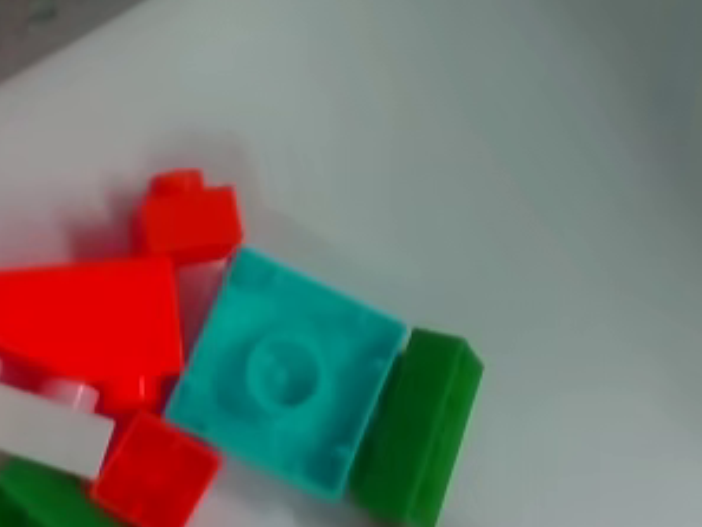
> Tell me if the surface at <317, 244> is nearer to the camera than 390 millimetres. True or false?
true
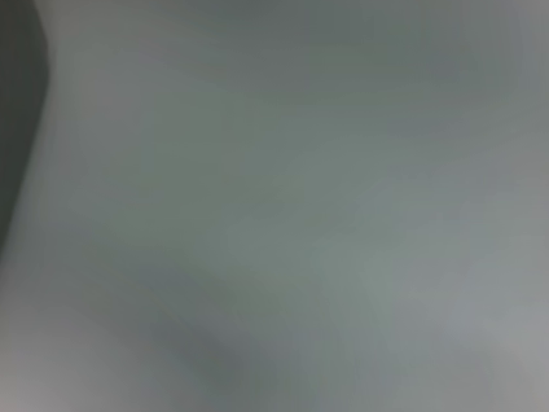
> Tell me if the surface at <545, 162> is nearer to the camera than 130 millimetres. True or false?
false
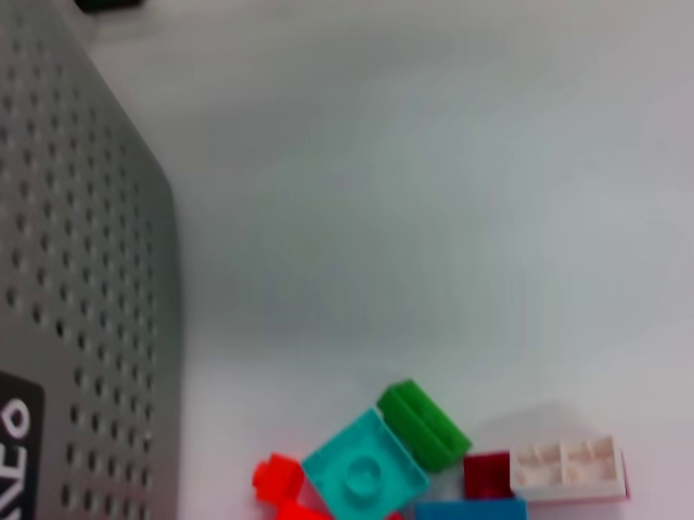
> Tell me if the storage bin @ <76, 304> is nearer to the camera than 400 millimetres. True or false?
true
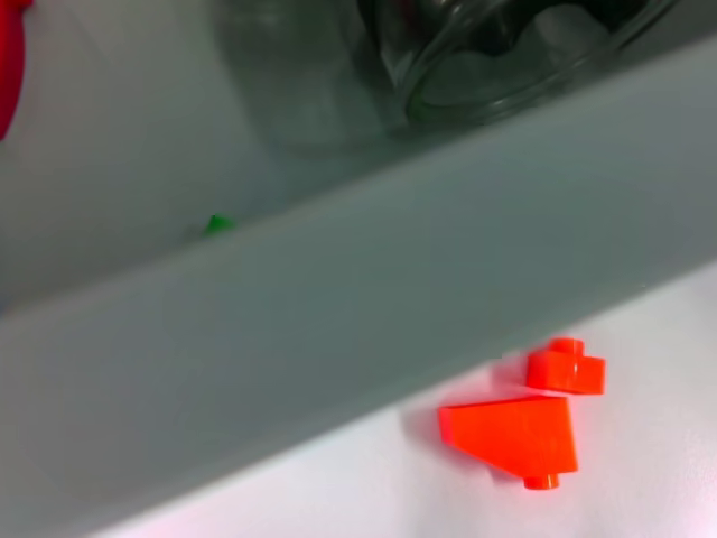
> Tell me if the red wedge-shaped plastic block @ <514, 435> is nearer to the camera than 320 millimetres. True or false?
true
